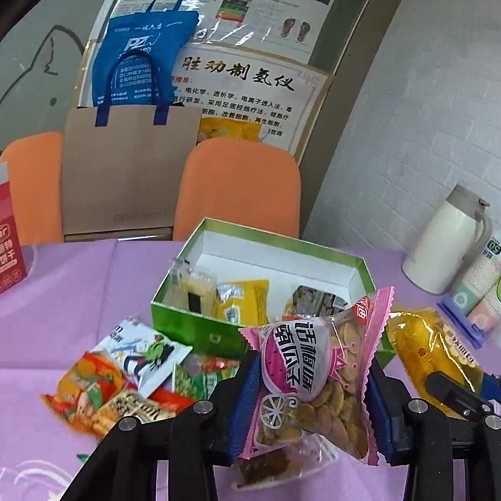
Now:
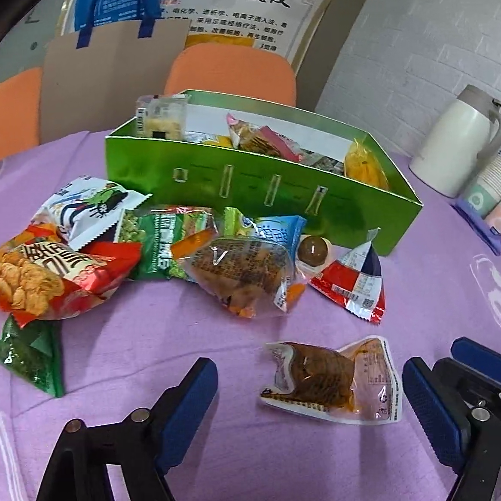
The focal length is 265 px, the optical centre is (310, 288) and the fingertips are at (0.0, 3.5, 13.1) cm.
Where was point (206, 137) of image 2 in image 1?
[233, 292]
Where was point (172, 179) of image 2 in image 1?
[208, 338]
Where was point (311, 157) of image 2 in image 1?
[314, 298]
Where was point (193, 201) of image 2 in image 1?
[225, 354]
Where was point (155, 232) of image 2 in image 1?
[204, 388]
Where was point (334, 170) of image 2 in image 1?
[333, 313]
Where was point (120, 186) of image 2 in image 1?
[166, 338]
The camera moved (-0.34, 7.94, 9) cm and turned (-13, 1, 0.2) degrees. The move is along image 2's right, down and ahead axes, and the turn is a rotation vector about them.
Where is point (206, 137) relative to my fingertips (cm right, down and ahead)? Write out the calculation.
Same point in image 1: (233, 292)
Lens distortion: too large to triangulate
Depth ≈ 21.1 cm
Right of the camera ≈ -10.0 cm
Down from the camera ≈ -14.5 cm
From the fingertips = (right, down, depth) − fingertips = (-10.0, -14.5, 21.1) − (0.0, 3.5, 13.1) = (-10.0, -18.0, 8.0) cm
Between the fingers? no
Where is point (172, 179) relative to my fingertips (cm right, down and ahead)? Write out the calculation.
Same point in image 1: (208, 338)
Lens distortion: too large to triangulate
Depth ≈ 17.4 cm
Right of the camera ≈ -10.8 cm
Down from the camera ≈ -8.5 cm
From the fingertips = (right, down, depth) − fingertips = (-10.8, -8.5, 17.4) − (0.0, 3.5, 13.1) = (-10.8, -12.0, 4.3) cm
Between the fingers? no
